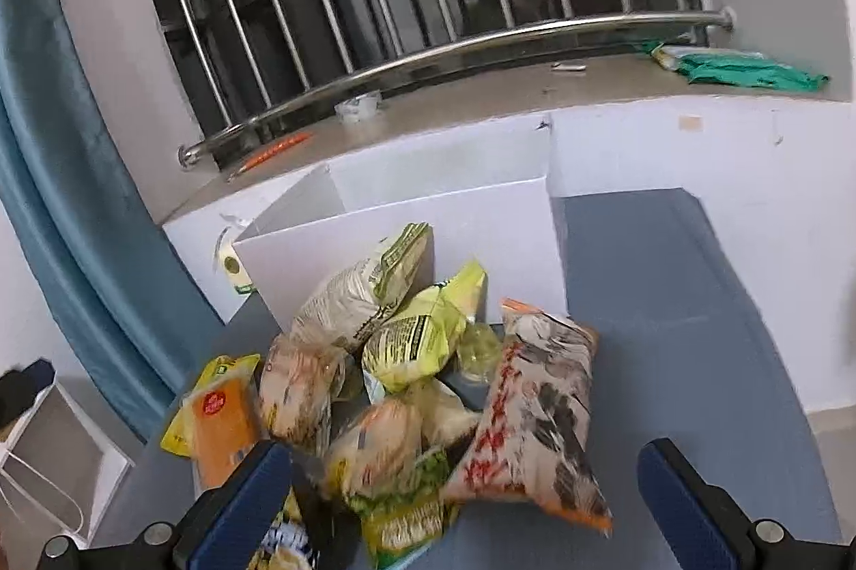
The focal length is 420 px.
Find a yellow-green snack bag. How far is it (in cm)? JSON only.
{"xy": [412, 346], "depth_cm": 25.4}
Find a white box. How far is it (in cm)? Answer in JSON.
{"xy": [488, 204], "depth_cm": 27.4}
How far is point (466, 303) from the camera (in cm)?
28.2
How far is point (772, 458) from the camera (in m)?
0.187
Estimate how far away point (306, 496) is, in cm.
19.0
